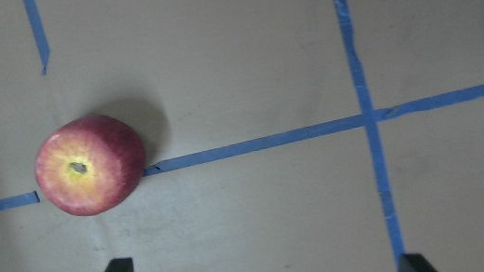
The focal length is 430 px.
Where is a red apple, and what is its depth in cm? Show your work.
Location: (89, 166)
Endpoints: (45, 195), (136, 134)
Apparent size = √((136 - 45)² + (195 - 134)²) = 110 px
Actual size ≈ 7.8 cm
Depth = focal length · actual size / apparent size = 430 · 7.8 / 110 = 30.5 cm
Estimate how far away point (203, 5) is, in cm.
33.7
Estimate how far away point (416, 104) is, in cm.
33.6
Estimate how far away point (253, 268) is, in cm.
36.7
